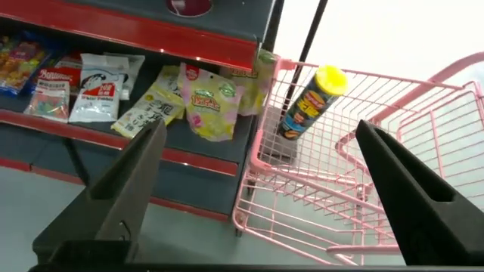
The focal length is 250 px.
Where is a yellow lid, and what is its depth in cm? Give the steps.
Position in the image: (330, 76)
Edge pixels: (317, 70), (346, 90)
Apparent size = sqrt((346 - 317)^2 + (90 - 70)^2) = 35 px
Actual size ≈ 6.4 cm
Distance from the camera = focal length * actual size / apparent size = 250 * 6.4 / 35 = 45.7 cm
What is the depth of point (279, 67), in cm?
60.3
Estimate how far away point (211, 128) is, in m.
0.683
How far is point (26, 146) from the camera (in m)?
1.086
